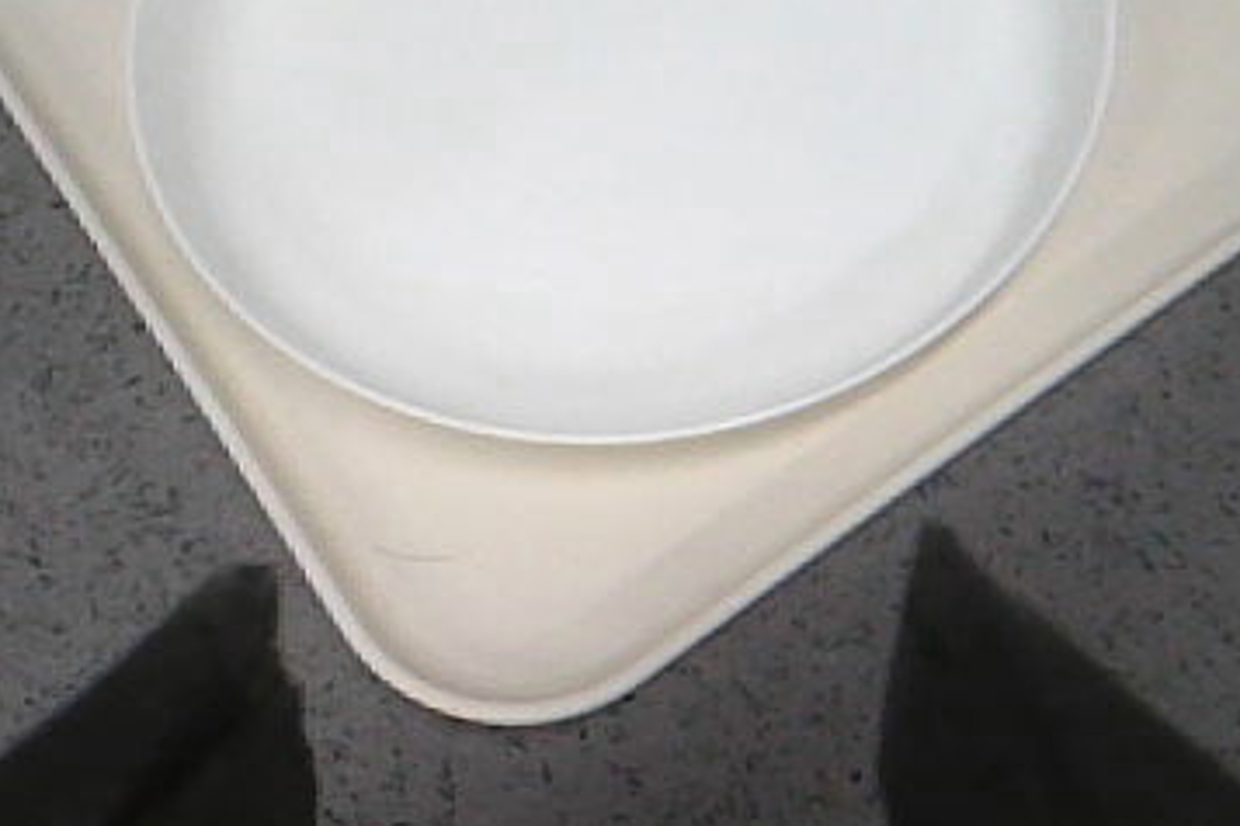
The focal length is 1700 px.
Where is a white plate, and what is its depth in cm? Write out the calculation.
Position in the image: (626, 26)
Edge pixels: (133, 43), (1109, 43)
Size in pixels = 1109 - 133 = 976 px
Actual size ≈ 18.4 cm
Depth = focal length × actual size / size in pixels = 1700 × 18.4 / 976 = 32.0 cm
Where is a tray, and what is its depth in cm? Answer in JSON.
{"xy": [512, 581], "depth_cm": 28.7}
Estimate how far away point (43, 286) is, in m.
0.33
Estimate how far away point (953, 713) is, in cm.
10.7
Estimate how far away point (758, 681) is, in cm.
27.6
